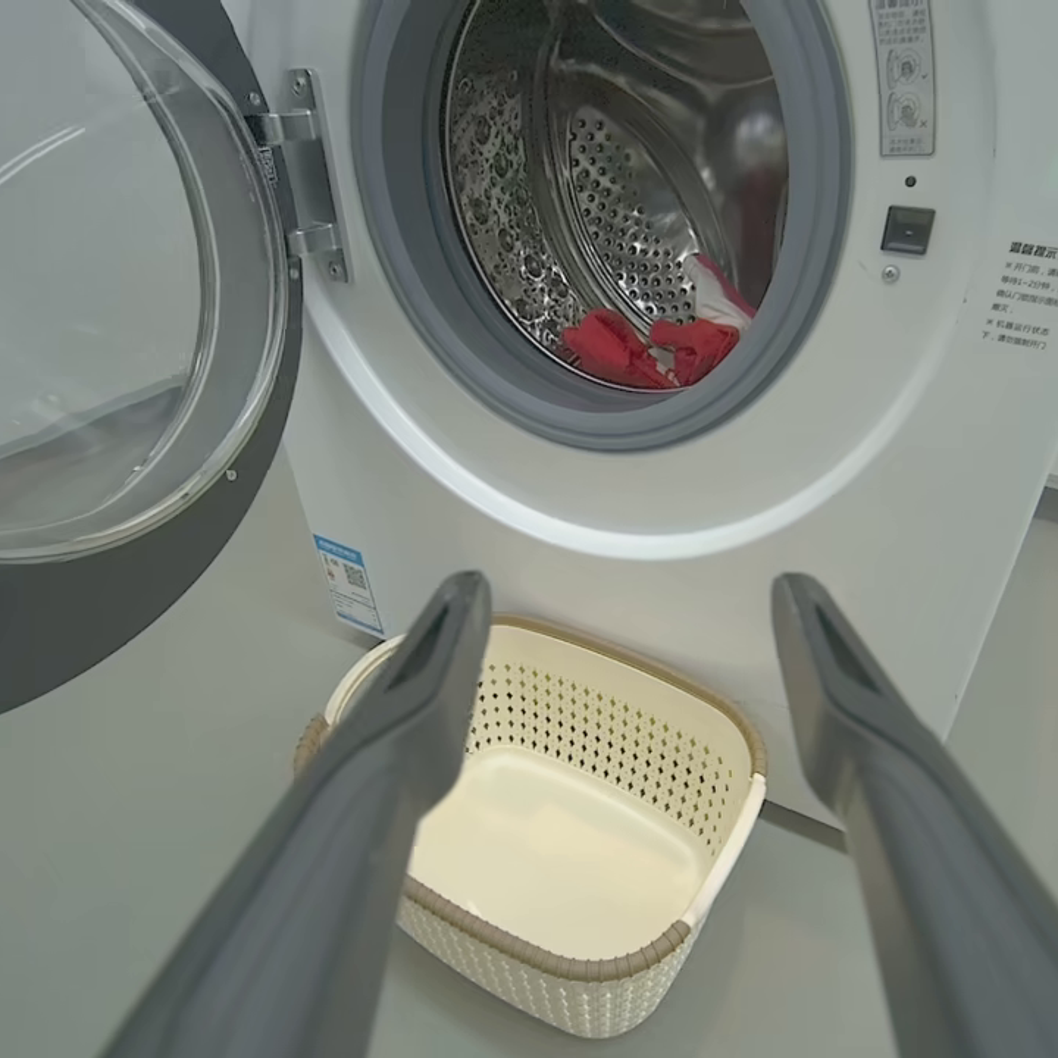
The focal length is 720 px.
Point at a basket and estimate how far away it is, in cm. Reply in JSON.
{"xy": [579, 842], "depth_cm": 56.5}
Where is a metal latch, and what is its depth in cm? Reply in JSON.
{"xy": [312, 188], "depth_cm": 47.7}
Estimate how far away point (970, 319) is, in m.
0.329
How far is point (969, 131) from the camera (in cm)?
30.2
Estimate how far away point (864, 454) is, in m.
0.388
